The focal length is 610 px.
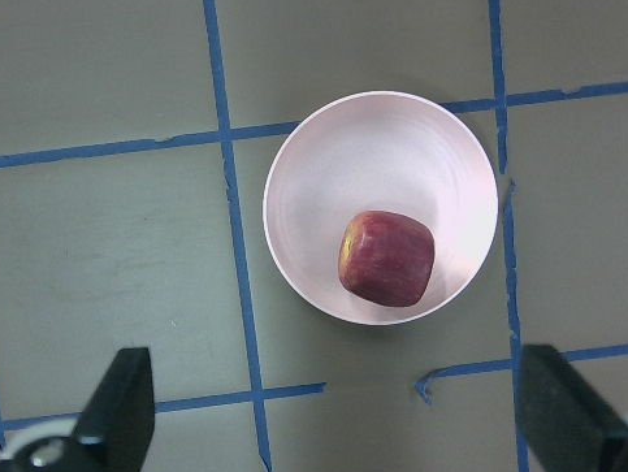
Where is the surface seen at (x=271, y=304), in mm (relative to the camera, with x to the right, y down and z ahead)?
(-38, 61, 541)

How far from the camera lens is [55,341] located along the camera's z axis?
0.53m

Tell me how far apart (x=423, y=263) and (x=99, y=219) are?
0.902 ft

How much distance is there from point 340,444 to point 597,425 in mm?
483

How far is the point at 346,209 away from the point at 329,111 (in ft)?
0.29

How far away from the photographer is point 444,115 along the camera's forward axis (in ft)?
1.63

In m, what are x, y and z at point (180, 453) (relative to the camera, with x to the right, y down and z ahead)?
(-0.123, 0.199, 0.560)

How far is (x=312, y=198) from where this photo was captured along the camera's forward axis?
0.52 metres

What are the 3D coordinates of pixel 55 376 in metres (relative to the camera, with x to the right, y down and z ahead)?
(-0.231, 0.125, 0.539)

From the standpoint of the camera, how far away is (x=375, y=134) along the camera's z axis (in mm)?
514

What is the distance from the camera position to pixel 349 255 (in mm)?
474

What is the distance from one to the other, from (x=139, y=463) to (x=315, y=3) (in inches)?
17.39

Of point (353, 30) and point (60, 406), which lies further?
point (60, 406)

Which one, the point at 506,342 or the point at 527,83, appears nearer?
the point at 527,83

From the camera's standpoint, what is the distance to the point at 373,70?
0.51 meters

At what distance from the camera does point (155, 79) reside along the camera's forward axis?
501 mm

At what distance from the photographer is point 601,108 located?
1.741ft

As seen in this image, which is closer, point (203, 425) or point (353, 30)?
point (353, 30)

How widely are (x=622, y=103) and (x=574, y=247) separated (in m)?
0.13

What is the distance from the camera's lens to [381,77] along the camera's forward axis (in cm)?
51.3

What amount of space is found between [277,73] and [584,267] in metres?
0.32
